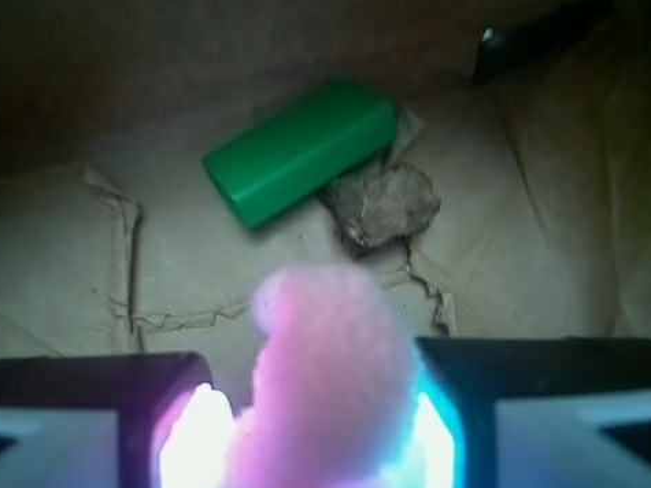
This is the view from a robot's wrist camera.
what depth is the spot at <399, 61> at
~15.8 cm
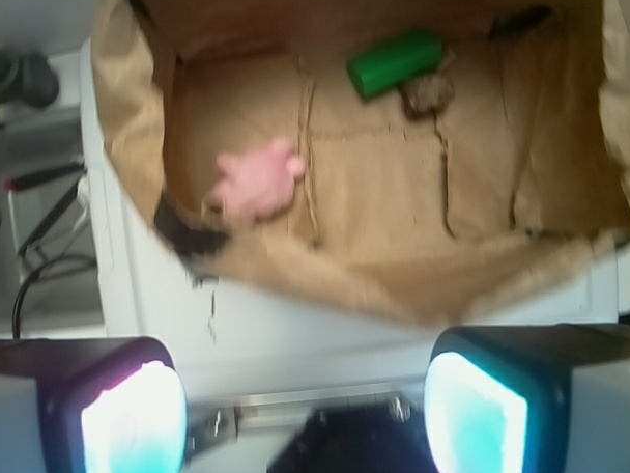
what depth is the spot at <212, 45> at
~23.2 cm
